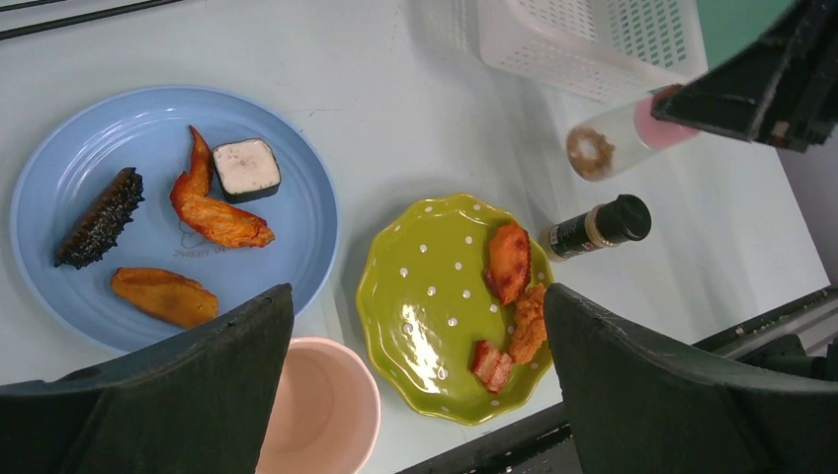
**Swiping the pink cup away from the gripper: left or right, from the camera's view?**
Left

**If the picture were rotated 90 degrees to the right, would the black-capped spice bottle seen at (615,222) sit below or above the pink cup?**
Below

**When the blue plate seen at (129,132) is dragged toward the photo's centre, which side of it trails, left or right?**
Left

